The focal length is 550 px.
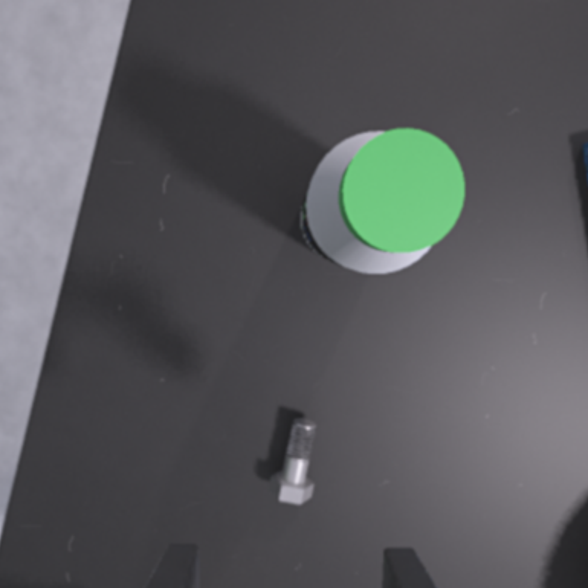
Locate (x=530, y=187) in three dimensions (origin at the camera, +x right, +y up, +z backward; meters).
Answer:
(0.113, 0.051, -0.268)

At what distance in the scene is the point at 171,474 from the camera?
0.278 metres

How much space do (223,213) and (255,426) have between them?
0.108 m

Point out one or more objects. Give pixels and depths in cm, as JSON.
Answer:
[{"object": "bolt", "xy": [295, 466], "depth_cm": 26.3}, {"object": "bottle", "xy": [382, 200], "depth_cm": 13.8}]

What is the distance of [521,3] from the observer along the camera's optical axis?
26.0cm

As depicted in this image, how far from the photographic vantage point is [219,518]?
28.0cm

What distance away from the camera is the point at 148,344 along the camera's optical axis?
27.2cm

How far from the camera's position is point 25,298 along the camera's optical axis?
44.45 inches

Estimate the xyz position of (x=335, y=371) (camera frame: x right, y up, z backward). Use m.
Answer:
(0.021, -0.039, -0.274)

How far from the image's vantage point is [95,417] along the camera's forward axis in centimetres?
27.5

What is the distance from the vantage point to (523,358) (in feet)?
0.902

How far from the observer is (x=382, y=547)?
0.928 ft

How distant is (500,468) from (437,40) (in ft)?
0.693
